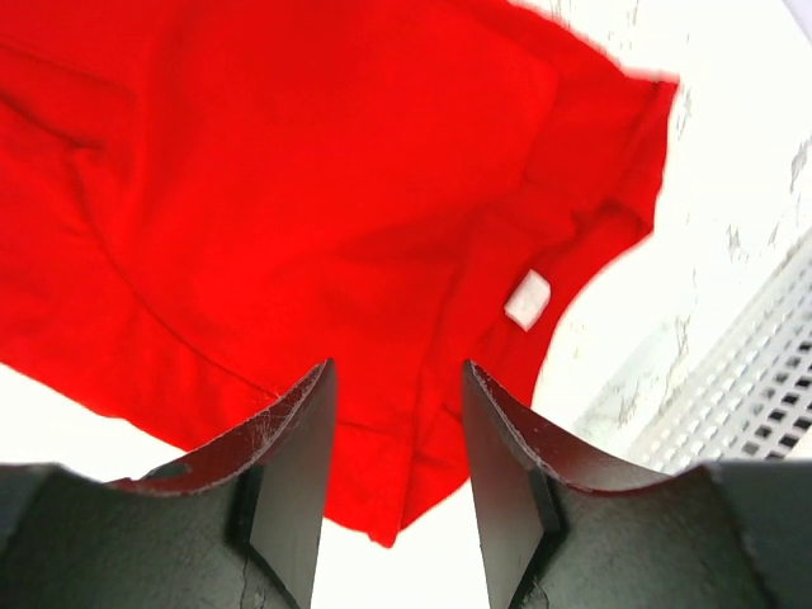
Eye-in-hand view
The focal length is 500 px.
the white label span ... 2.9 centimetres
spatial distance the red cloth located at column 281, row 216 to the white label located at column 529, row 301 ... 13.9 centimetres
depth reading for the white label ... 27.4 centimetres
